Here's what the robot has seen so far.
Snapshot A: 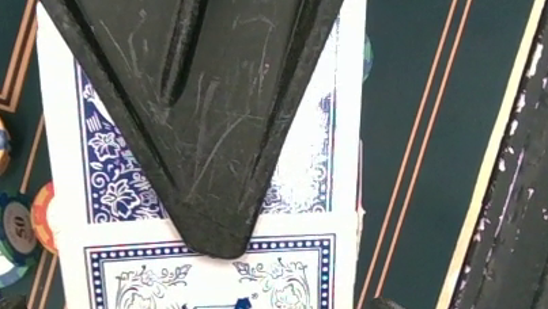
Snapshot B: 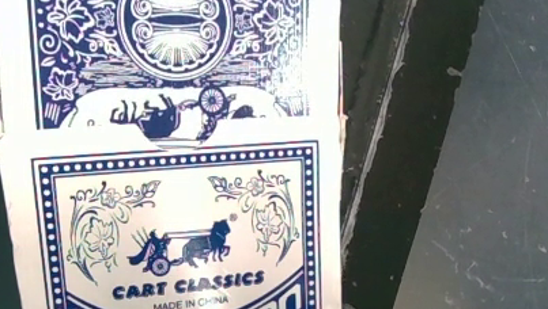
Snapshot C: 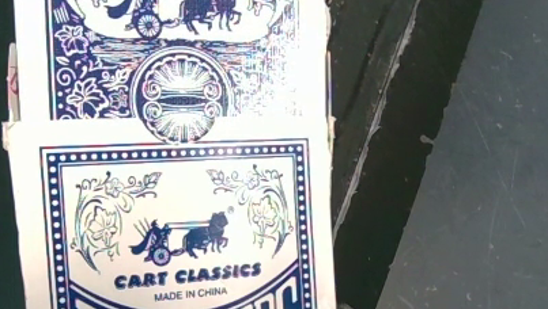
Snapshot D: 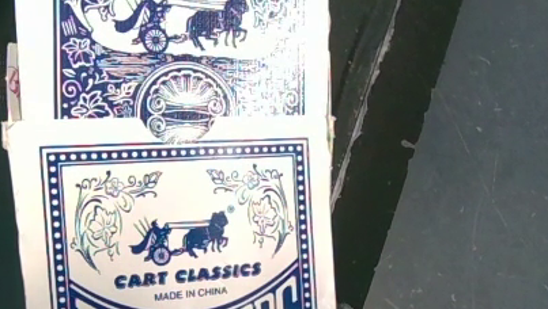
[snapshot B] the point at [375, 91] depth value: 39.1 cm
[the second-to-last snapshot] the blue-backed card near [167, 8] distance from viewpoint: 11.8 cm
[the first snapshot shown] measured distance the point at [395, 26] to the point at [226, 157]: 22.9 cm
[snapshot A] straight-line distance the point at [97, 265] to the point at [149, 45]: 4.8 cm
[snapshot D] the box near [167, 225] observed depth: 11.2 cm
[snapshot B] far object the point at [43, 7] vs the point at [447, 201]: the point at [447, 201]
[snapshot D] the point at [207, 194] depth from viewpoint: 11.6 cm
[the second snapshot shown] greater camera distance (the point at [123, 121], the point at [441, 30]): the point at [441, 30]
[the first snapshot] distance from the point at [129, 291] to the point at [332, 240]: 4.5 cm
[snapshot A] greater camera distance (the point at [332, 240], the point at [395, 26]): the point at [395, 26]
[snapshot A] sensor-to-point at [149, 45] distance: 10.7 cm
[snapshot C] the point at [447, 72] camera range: 45.1 cm
